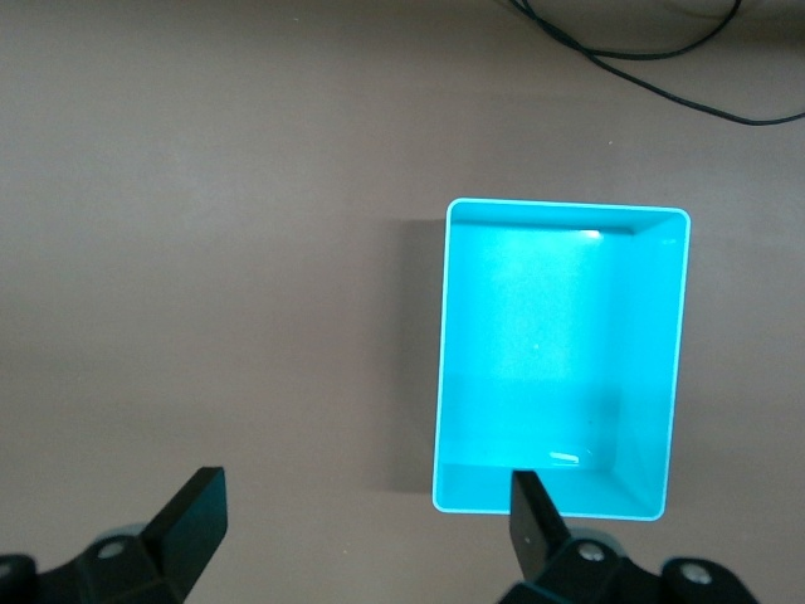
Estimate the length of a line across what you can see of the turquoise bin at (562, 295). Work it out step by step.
True size ≈ 25.2 cm
Opposite edges: (441, 353), (677, 366)
Size in pixels = √((677 − 441)² + (366 − 353)²) = 236 px
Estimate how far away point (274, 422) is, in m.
0.600
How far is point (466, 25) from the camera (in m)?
0.561
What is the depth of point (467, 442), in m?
0.596
